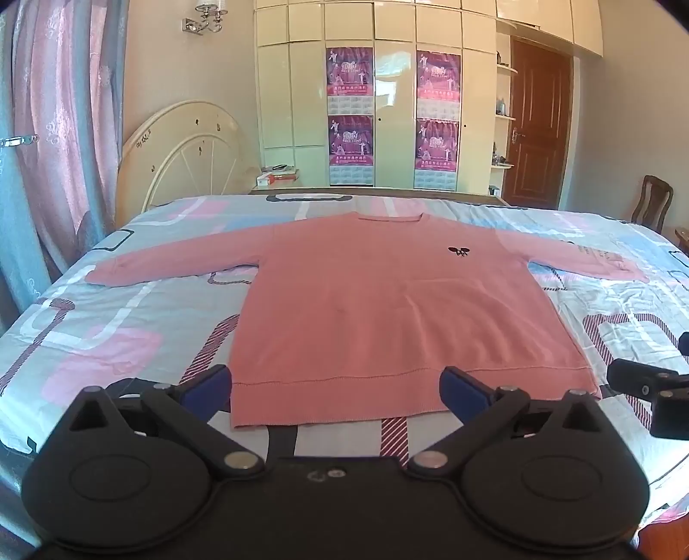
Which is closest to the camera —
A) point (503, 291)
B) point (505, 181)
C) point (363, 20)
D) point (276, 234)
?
point (503, 291)

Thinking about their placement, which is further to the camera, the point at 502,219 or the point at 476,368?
the point at 502,219

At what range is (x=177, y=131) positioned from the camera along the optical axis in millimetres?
1235

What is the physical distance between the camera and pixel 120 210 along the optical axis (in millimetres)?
936

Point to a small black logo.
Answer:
[459,251]

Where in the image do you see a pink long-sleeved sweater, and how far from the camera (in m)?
(388, 302), 0.461 m

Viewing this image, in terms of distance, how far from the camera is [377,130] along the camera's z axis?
247.9 centimetres

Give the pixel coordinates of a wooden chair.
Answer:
(653, 203)

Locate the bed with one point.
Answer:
(108, 328)

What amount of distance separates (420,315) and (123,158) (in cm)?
114.5

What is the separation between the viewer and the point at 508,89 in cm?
237.2

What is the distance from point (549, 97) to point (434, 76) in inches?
57.18

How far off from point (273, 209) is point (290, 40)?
2.26 metres

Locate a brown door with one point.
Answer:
[538,125]

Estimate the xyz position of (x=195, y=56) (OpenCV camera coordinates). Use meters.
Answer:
(-0.796, -1.320, 1.282)

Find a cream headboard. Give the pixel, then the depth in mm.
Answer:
(185, 155), 1352 mm

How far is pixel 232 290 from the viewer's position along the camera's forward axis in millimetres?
492

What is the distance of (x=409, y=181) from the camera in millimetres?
2698

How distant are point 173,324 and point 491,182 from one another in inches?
125.04

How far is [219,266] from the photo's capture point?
560 mm

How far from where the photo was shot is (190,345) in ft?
1.25

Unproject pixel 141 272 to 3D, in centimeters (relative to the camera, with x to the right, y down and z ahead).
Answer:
(-38.2, -4.3, 53.5)

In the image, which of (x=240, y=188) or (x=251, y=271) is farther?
(x=240, y=188)
